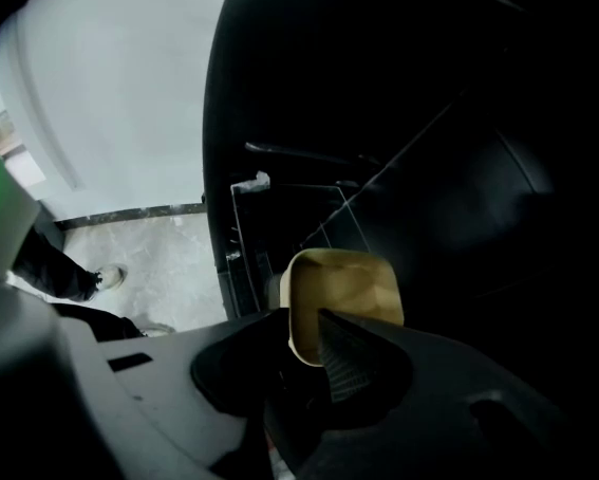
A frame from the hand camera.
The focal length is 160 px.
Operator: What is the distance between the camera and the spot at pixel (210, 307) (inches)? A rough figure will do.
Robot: 25 inches.
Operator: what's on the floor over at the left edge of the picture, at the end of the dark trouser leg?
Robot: a shoe
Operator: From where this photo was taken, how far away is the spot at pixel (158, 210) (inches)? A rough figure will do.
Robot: 25 inches.
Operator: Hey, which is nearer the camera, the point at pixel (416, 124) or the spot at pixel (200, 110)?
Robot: The point at pixel (416, 124).
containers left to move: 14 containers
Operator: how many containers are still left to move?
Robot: there are 14 containers left to move.
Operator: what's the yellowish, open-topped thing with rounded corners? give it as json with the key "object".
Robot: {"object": "container"}
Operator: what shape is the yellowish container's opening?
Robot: square with rounded corners
